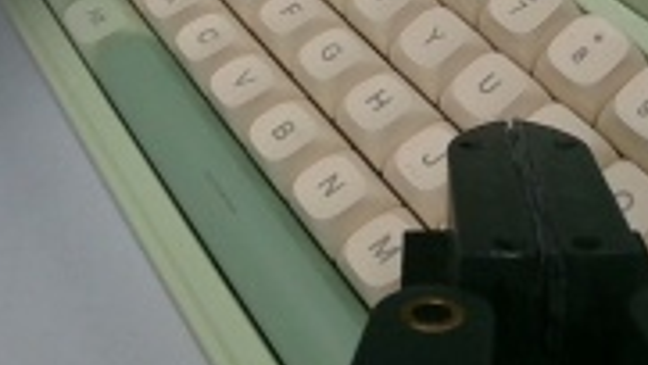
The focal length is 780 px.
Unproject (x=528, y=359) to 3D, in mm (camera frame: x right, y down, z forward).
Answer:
(21, 18, 77)

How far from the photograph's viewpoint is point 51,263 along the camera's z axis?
0.21m

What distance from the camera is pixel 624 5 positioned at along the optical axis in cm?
16.0

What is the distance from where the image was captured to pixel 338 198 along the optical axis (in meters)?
0.16

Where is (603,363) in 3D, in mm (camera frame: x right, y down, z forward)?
(28, 18, 76)

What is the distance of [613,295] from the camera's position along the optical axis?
7.5 centimetres

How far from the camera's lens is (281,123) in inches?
6.74

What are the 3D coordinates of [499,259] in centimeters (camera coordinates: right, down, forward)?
(1.8, 0.8, 7.6)

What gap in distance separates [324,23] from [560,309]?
120 mm

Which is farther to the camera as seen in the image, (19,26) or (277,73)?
(19,26)

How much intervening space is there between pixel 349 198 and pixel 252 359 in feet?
0.12

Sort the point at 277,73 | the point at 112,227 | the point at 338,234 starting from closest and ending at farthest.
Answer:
1. the point at 338,234
2. the point at 277,73
3. the point at 112,227

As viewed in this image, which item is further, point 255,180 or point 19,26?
point 19,26

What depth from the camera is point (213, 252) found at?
165 millimetres

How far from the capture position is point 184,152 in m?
0.18

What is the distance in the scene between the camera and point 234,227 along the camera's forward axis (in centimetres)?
16.3

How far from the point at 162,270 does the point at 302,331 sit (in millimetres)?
39

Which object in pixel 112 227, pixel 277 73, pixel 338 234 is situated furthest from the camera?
pixel 112 227

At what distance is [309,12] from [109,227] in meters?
0.08

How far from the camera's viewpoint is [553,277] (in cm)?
7.5

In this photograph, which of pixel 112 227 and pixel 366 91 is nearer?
pixel 366 91

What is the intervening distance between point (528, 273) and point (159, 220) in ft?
0.38

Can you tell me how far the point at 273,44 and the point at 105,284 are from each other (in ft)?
0.23
